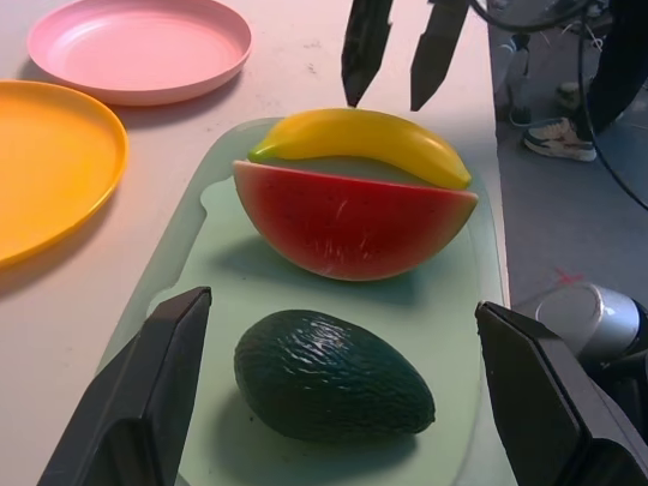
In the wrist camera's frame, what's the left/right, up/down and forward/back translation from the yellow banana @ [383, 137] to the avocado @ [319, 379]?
Left by 5.2 cm, then down by 14.3 cm, then back by 18.1 cm.
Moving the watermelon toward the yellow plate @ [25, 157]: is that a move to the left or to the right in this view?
Left.
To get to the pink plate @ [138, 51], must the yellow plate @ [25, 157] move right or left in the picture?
Right.
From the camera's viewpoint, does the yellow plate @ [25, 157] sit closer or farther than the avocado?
Farther.
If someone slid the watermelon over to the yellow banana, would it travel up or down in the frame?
Up.
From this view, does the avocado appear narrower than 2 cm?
No.
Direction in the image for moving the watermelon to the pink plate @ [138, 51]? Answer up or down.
Up.
